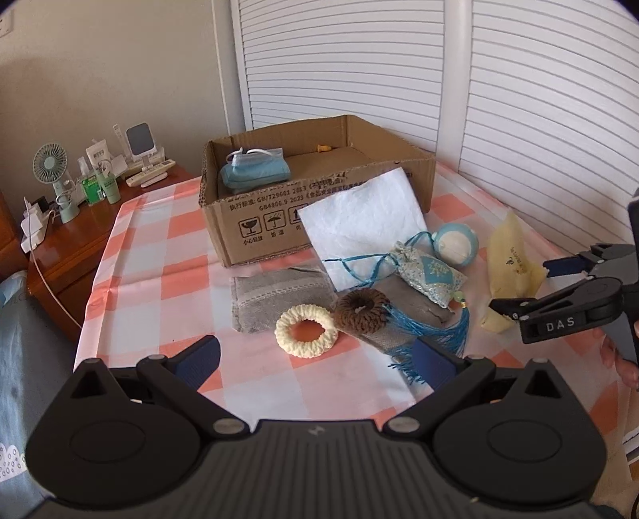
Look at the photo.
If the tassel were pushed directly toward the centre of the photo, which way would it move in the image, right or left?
left
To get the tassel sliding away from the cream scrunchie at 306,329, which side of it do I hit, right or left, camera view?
left
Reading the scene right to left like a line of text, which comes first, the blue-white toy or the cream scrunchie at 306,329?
the blue-white toy
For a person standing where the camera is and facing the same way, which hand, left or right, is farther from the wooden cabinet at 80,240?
right
